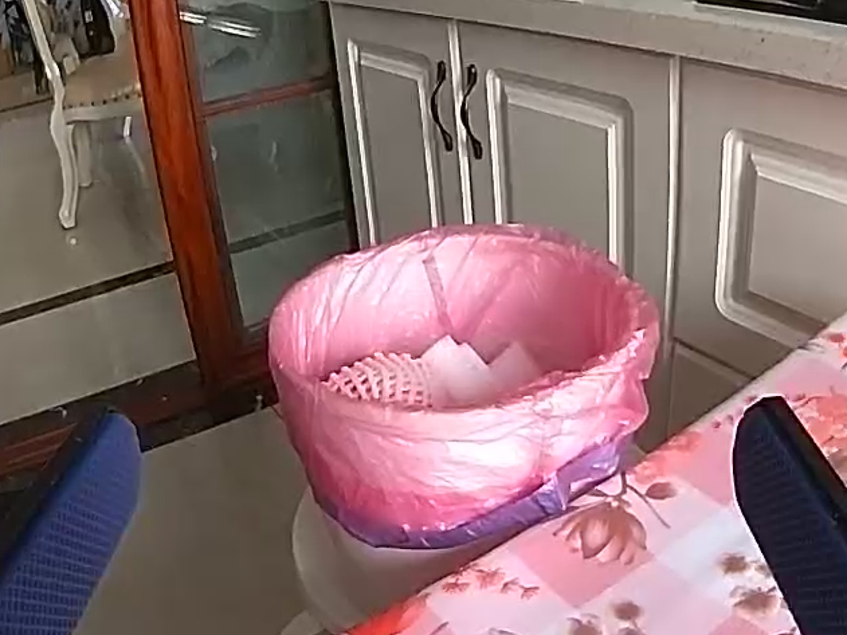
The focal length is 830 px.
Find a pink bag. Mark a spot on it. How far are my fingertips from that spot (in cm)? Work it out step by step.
Where the fingertips would meet: pixel (447, 424), depth ≈ 12.9 cm
Pink bag: pixel (391, 474), depth ≈ 44.2 cm
Forward = object depth − fingertip depth = 44.2 − 12.9 = 31.3 cm
Right of the fingertips ≈ -2.9 cm
Down from the fingertips ≈ 11.8 cm
Total distance = √(forward² + right² + down²) = √(31.3² + (-2.9)² + 11.8²) = 33.6 cm
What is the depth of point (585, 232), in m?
0.988
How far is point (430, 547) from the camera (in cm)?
45.7
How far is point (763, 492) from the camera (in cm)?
10.4
